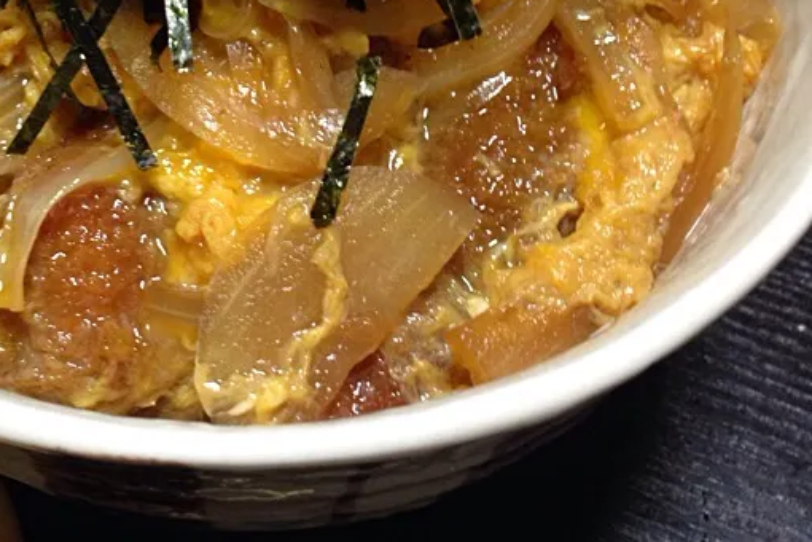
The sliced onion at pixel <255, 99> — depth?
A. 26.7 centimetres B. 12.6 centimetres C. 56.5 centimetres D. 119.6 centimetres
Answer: A
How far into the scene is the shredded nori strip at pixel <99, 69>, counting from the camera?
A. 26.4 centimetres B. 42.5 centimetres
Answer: A
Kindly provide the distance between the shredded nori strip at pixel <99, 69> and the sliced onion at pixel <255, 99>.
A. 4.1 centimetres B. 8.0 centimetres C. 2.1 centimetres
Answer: C
